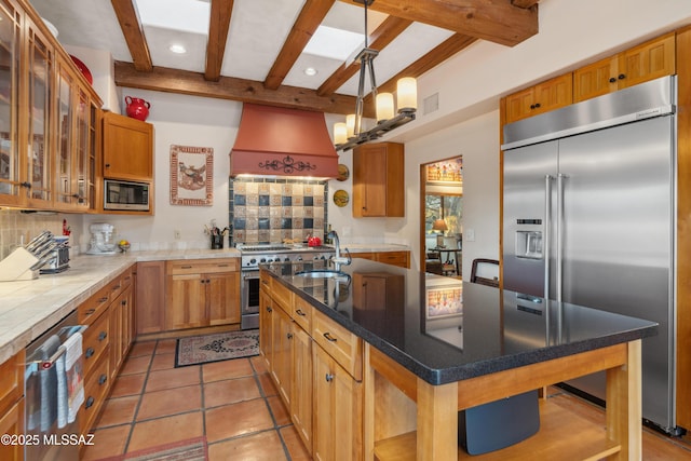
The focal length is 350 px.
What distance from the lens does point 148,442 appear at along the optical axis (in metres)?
2.06

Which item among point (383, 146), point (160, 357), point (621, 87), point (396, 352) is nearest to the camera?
point (396, 352)

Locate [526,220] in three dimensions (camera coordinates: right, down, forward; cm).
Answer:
(146, -8, 285)

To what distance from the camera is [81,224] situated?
12.8 ft

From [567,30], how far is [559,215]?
1.34 m

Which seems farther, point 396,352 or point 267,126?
point 267,126

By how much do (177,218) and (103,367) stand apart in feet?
8.02

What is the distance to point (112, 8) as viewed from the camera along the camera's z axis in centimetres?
279

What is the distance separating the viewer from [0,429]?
1.05m

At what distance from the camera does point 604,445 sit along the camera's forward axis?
119 cm

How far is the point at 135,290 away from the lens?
3.62 metres

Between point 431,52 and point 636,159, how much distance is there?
86.3 inches

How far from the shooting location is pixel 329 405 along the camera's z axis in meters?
1.51

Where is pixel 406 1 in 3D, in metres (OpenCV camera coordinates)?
(0.40, -1.52, 2.34)

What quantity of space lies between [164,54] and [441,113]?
2987mm

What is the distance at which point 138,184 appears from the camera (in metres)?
3.82

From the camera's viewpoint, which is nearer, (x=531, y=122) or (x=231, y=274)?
(x=531, y=122)

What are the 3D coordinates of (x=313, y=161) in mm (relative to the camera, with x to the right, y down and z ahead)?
(-423, -917, 4684)

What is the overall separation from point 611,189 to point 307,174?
3272 mm

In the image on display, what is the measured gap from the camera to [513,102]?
10.0ft

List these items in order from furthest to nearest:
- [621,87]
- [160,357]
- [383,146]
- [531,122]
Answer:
[383,146] > [160,357] > [531,122] > [621,87]

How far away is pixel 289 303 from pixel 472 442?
124 centimetres

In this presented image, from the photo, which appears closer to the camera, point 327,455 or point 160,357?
point 327,455
